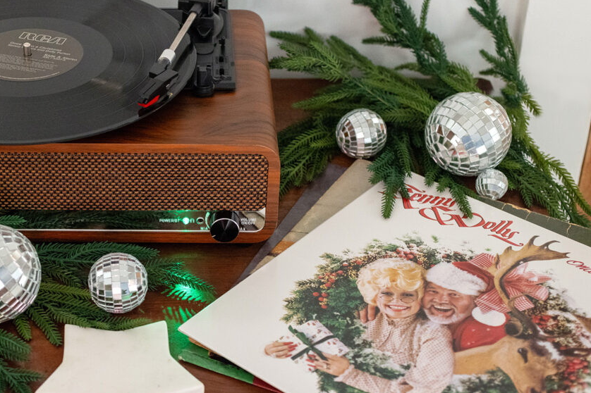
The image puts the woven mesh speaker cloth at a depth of 981mm.
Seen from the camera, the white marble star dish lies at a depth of 894mm.
